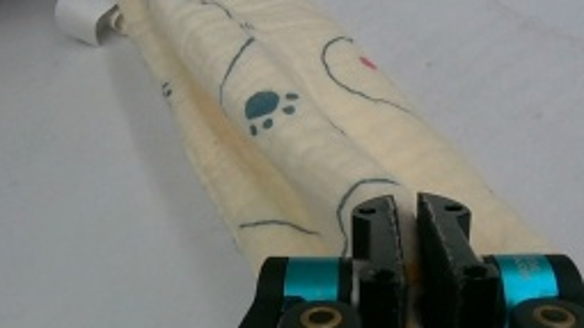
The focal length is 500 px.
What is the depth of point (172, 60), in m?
0.223
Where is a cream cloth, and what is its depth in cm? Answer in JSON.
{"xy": [310, 141], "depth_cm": 14.7}
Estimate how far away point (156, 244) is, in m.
0.179
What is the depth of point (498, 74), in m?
0.185
